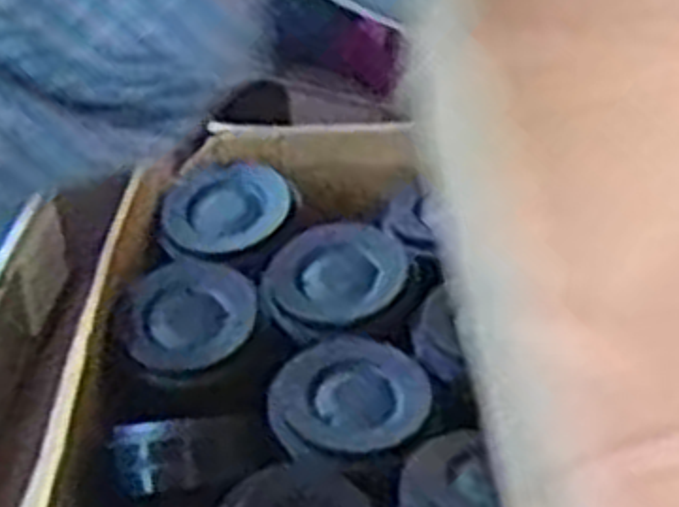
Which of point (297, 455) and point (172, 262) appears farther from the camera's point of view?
point (172, 262)

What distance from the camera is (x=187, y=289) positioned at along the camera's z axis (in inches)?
43.16

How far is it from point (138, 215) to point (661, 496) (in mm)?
805

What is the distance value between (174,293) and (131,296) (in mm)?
35

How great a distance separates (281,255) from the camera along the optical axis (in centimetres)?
112.9

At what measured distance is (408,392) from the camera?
102.0 cm

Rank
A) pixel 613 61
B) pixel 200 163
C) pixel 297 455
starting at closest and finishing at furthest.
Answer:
1. pixel 613 61
2. pixel 297 455
3. pixel 200 163

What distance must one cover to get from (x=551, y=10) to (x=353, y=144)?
75.2cm

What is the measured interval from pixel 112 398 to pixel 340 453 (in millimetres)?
170

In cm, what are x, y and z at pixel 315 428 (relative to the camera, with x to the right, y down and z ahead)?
(-1.7, 12.6, 101.0)

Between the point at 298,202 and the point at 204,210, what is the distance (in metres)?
0.082

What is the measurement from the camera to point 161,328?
41.87 inches

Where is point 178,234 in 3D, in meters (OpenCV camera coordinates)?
(-0.135, -0.016, 1.167)

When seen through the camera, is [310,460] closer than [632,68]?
No

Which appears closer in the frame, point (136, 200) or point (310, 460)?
point (310, 460)

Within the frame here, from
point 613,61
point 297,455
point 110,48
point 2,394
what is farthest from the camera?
point 2,394

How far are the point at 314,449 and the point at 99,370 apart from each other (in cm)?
16.9

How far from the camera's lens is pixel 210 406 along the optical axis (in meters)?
1.026

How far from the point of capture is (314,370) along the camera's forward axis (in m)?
1.034

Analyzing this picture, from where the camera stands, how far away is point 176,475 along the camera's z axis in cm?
95.5

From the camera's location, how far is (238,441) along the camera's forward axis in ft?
3.201

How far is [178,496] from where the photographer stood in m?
0.952

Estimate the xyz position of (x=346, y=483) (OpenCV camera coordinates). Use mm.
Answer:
(4, 155, 954)
